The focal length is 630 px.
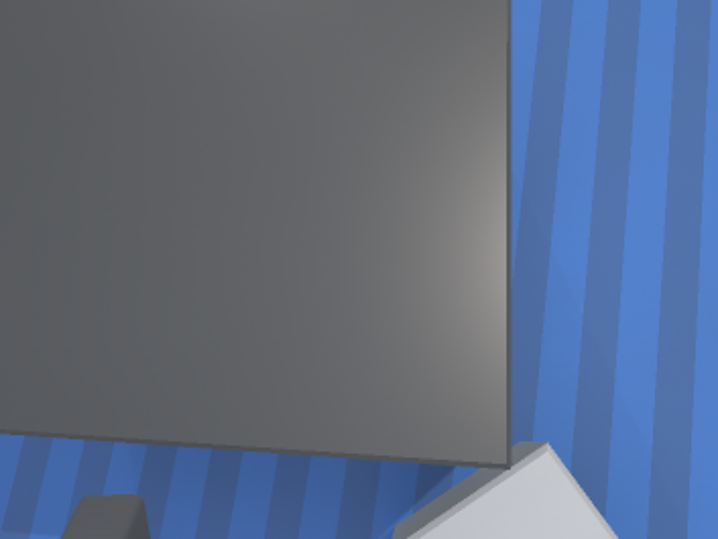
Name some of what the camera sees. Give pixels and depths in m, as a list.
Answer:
- box (238,186): 0.108 m

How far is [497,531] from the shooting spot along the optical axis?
0.129m

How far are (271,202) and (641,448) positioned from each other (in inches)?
4.89

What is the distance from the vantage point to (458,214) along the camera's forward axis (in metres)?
0.103

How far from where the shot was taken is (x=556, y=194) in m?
0.189

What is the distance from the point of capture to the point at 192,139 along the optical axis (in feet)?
0.365

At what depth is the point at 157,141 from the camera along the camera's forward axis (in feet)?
0.367

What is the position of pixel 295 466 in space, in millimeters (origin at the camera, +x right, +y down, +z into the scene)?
(-18, 56, 176)

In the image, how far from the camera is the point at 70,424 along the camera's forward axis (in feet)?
0.328

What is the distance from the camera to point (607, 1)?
0.203 metres

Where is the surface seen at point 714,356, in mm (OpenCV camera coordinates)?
(96, 24, 173)

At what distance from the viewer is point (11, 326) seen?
4.16 inches
